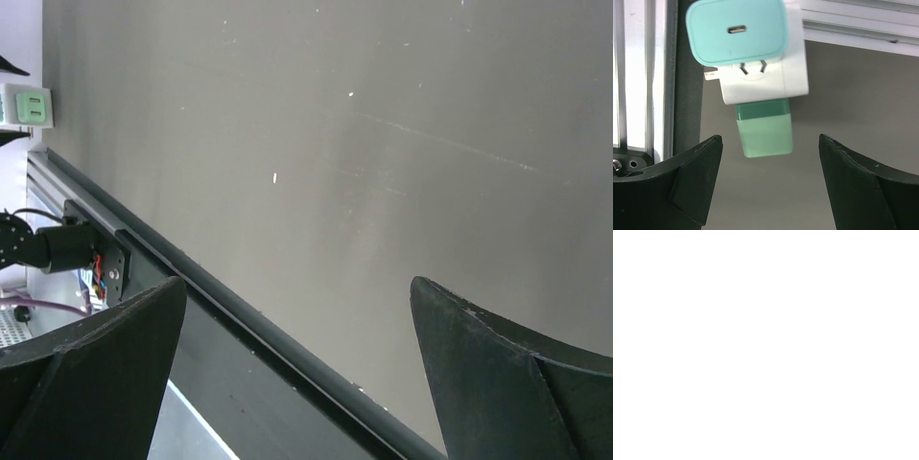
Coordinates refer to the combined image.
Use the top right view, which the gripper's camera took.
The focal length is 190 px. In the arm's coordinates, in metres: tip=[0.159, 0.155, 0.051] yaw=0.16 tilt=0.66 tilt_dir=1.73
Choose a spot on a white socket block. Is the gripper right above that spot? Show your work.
White socket block: at (770, 81)
Spot straight below the gripper: (769, 139)
Offset right in the picture ≈ 0.002 m
Offset up in the picture ≈ 0.046 m
Picture right, in the arm's axes = (cos(yaw), sin(yaw)) = (cos(0.16), sin(0.16)) = (0.987, 0.159)
Picture up, in the arm's axes = (-sin(yaw), cos(yaw)) = (-0.159, 0.987)
Move = offset right * picture right + offset up * picture up = 0.002 * (0.987, 0.159) + 0.046 * (-0.159, 0.987) = (-0.005, 0.046) m
Goal = tip + move = (0.159, 0.155) + (-0.005, 0.046) = (0.154, 0.201) m
Distance to move = sqrt((-0.005)^2 + 0.046^2) = 0.046 m
Lined up (within 0.02 m)? 0.046 >= 0.02, so no
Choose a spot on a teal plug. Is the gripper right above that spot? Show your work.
Teal plug: at (736, 30)
Spot straight below the gripper: (769, 139)
Offset right in the picture ≈ -0.012 m
Offset up in the picture ≈ 0.069 m
Picture right, in the arm's axes = (cos(yaw), sin(yaw)) = (cos(0.16), sin(0.16)) = (0.987, 0.159)
Picture up, in the arm's axes = (-sin(yaw), cos(yaw)) = (-0.159, 0.987)
Move = offset right * picture right + offset up * picture up = -0.012 * (0.987, 0.159) + 0.069 * (-0.159, 0.987) = (-0.023, 0.066) m
Goal = tip + move = (0.159, 0.155) + (-0.023, 0.066) = (0.136, 0.221) m
Distance to move = sqrt((-0.023)^2 + 0.066^2) = 0.070 m
Lined up (within 0.02 m)? 0.070 >= 0.02, so no
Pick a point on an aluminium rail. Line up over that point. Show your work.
Aluminium rail: at (634, 71)
Spot straight below the gripper: (769, 139)
Offset right in the picture ≈ -0.135 m
Offset up in the picture ≈ 0.055 m
Picture right, in the arm's axes = (cos(yaw), sin(yaw)) = (cos(0.16), sin(0.16)) = (0.987, 0.159)
Picture up, in the arm's axes = (-sin(yaw), cos(yaw)) = (-0.159, 0.987)
Move = offset right * picture right + offset up * picture up = -0.135 * (0.987, 0.159) + 0.055 * (-0.159, 0.987) = (-0.142, 0.033) m
Goal = tip + move = (0.159, 0.155) + (-0.142, 0.033) = (0.017, 0.188) m
Distance to move = sqrt((-0.142)^2 + 0.033^2) = 0.146 m
Lined up before moving (within 0.02 m)? 0.146 >= 0.02, so no
